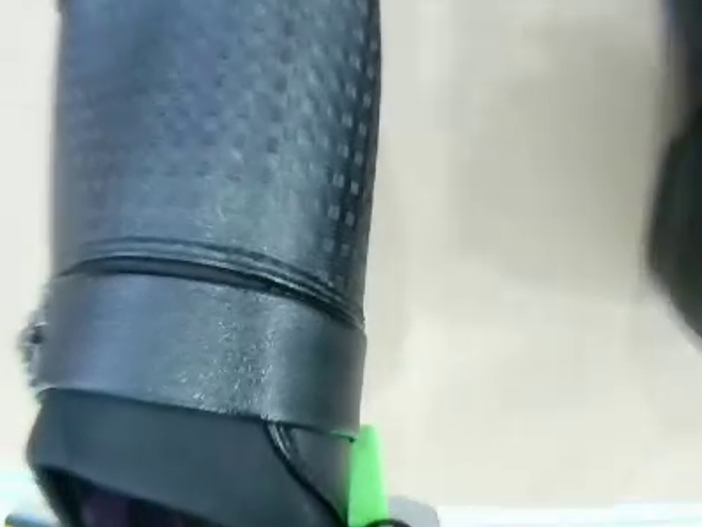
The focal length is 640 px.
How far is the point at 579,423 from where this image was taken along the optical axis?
12.50 inches

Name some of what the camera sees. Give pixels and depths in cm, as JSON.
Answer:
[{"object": "held shoe", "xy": [219, 203], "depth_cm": 10.9}]

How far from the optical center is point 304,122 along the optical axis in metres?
0.116

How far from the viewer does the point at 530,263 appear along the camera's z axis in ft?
0.940

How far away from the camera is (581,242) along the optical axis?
0.281 m

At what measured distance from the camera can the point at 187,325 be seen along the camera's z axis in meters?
0.101

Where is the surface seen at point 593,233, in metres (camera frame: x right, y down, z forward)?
(0.111, -0.014, 0.280)

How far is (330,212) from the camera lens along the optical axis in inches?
4.62

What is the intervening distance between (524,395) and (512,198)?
104 mm

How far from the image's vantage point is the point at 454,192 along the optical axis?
27.7cm

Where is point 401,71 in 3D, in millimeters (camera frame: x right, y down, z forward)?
(21, -80, 259)

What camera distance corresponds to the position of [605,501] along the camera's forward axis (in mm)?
336

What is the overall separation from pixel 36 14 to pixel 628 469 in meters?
0.385

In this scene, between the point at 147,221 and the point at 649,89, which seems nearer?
the point at 147,221

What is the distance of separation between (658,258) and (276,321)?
22.1 centimetres

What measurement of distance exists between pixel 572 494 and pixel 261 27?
0.315 meters

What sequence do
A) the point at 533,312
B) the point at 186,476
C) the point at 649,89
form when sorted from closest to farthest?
the point at 186,476
the point at 649,89
the point at 533,312

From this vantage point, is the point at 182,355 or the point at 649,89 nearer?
the point at 182,355
